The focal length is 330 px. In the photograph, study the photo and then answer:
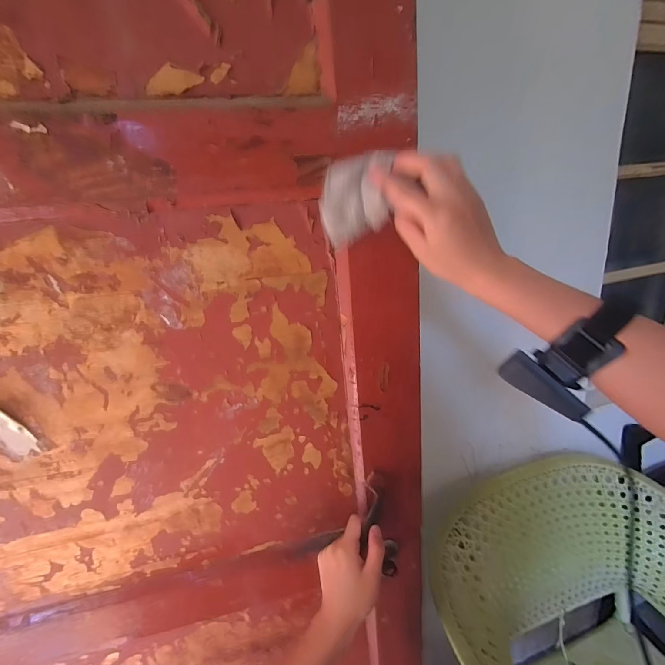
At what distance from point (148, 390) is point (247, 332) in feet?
0.39

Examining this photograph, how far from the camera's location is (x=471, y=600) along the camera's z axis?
2.128 feet

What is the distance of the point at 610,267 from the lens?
1026 millimetres

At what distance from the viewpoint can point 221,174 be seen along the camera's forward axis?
0.30 m

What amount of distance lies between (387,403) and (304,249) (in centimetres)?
20.2

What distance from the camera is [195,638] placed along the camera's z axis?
0.45 metres

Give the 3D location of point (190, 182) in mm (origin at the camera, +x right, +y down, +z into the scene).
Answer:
(-125, -132, 292)

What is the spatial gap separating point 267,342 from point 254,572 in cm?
32.1

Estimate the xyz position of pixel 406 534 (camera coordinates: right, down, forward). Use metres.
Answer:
(0.103, 0.284, 0.473)

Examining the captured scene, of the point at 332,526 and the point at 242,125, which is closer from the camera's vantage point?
the point at 242,125

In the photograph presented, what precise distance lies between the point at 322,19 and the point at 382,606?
0.72m

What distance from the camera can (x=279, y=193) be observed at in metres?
0.32

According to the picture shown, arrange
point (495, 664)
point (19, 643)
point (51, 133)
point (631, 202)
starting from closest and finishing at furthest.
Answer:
point (51, 133) → point (19, 643) → point (495, 664) → point (631, 202)

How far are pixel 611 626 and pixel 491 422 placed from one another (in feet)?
2.09

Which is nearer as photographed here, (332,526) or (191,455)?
(191,455)

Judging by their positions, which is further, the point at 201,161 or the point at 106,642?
the point at 106,642

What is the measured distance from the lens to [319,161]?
1.006 feet

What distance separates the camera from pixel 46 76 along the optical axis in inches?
10.11

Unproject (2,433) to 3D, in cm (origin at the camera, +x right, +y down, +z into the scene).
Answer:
(-32.7, 10.0, 32.7)

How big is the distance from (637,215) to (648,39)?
1.374 ft

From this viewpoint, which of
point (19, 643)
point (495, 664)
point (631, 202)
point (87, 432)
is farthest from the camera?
point (631, 202)

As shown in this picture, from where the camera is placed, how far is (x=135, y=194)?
0.28 m

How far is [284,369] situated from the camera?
0.37m
